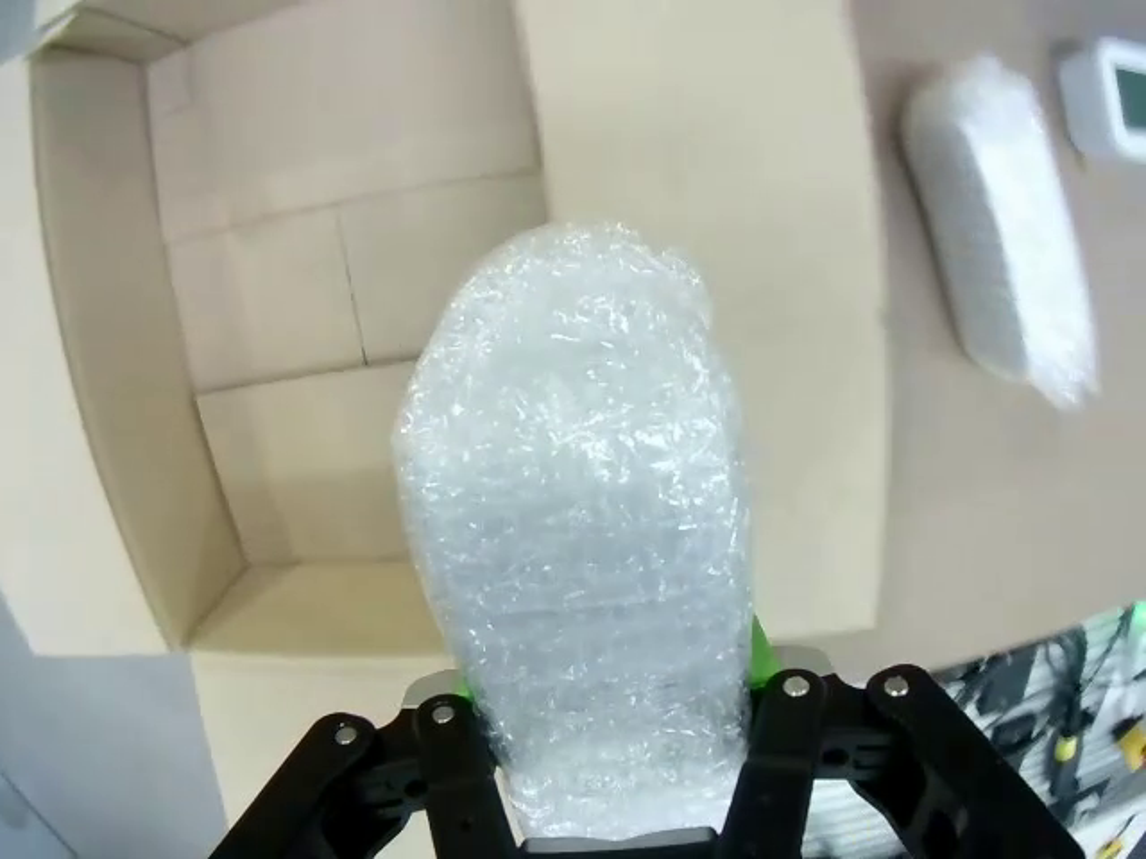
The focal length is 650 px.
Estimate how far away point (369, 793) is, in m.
0.092
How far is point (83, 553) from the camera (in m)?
0.285
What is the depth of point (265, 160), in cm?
31.6
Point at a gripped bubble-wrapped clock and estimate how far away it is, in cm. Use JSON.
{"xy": [581, 519], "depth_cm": 9.4}
